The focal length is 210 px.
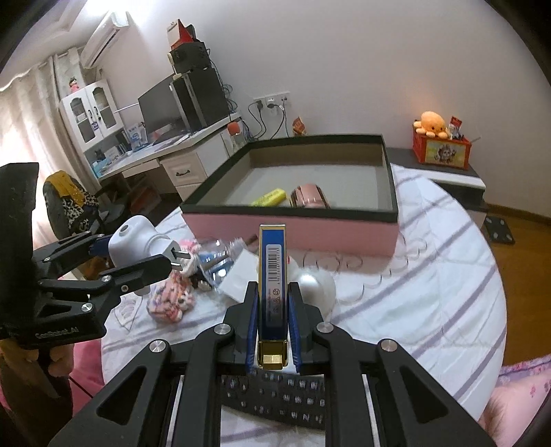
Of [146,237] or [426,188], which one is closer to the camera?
[146,237]

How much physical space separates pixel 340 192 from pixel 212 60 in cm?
141.1

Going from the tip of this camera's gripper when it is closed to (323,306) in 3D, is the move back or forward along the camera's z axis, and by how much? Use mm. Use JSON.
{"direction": "forward", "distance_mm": 36}

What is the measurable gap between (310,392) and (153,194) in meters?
2.609

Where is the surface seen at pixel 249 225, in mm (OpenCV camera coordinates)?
(-27, -12, 251)

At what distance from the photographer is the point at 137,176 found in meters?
2.007

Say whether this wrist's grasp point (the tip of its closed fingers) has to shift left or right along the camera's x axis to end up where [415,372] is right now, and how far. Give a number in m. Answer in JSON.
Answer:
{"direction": "right", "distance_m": 0.045}

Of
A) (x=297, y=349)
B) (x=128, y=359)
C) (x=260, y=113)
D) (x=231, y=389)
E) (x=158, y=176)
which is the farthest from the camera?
(x=158, y=176)

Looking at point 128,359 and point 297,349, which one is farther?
point 128,359

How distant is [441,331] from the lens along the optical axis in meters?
0.125

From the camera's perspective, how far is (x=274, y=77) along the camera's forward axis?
102.3 cm

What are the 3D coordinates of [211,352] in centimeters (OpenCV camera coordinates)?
(-2.0, 4.0, 6.2)

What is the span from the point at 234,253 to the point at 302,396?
0.158m

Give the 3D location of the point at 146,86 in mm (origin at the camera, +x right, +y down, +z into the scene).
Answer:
(-1111, -1325, 1282)

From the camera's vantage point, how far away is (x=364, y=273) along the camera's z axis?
0.648 feet

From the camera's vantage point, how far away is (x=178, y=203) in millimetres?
2103

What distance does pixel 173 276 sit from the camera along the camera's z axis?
228mm

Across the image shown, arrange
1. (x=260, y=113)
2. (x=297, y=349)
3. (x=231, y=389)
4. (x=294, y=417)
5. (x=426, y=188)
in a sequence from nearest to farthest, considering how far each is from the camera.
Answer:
(x=297, y=349)
(x=294, y=417)
(x=231, y=389)
(x=426, y=188)
(x=260, y=113)

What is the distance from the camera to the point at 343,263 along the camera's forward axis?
0.215 metres

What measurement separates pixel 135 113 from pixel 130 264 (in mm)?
2275

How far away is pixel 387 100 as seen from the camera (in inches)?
34.71

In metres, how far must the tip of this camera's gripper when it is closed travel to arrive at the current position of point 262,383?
0.079

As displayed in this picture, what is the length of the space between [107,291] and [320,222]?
0.623 ft

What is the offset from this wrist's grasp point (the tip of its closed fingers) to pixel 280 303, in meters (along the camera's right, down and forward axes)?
(0.003, -0.003, -0.026)

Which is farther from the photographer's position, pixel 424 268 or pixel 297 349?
pixel 424 268

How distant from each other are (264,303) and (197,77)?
1.307 m

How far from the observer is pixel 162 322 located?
210 mm
